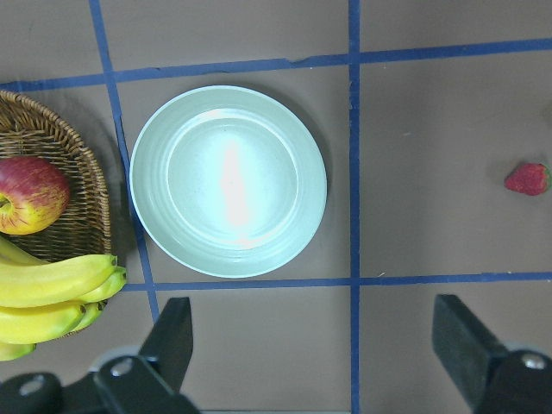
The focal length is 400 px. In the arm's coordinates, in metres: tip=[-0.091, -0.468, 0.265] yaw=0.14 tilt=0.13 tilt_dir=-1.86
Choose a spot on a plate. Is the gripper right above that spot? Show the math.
Plate: pixel (228, 172)
Going straight down, the gripper lands at: (312, 165)
Gap right in the picture ≈ -0.085 m
Gap up in the picture ≈ -0.009 m
Picture right, in the arm's axes = (cos(yaw), sin(yaw)) = (cos(0.14), sin(0.14)) = (0.990, 0.140)
Picture up, in the arm's axes = (-sin(yaw), cos(yaw)) = (-0.140, 0.990)
Move = gap right · picture right + gap up · picture up = -0.085 · (0.990, 0.140) + (-0.009) · (-0.140, 0.990) = (-0.083, -0.021) m
Goal = tip + move = (-0.091, -0.468) + (-0.083, -0.021) = (-0.174, -0.489) m
Length of the move = √((-0.083)² + (-0.021)²) = 0.086 m
Lined up (within 0.02 m)? 0.086 ≥ 0.02, so no
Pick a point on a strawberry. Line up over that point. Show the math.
Strawberry: pixel (530, 178)
Going straight down, the gripper lands at: (312, 165)
Gap right in the picture ≈ 0.204 m
Gap up in the picture ≈ -0.013 m
Picture right, in the arm's axes = (cos(yaw), sin(yaw)) = (cos(0.14), sin(0.14)) = (0.990, 0.140)
Picture up, in the arm's axes = (-sin(yaw), cos(yaw)) = (-0.140, 0.990)
Move = gap right · picture right + gap up · picture up = 0.204 · (0.990, 0.140) + (-0.013) · (-0.140, 0.990) = (0.204, 0.016) m
Goal = tip + move = (-0.091, -0.468) + (0.204, 0.016) = (0.113, -0.452) m
Length of the move = √(0.204² + 0.016²) = 0.205 m
Lined up before the move (within 0.02 m)? 0.205 ≥ 0.02, so no
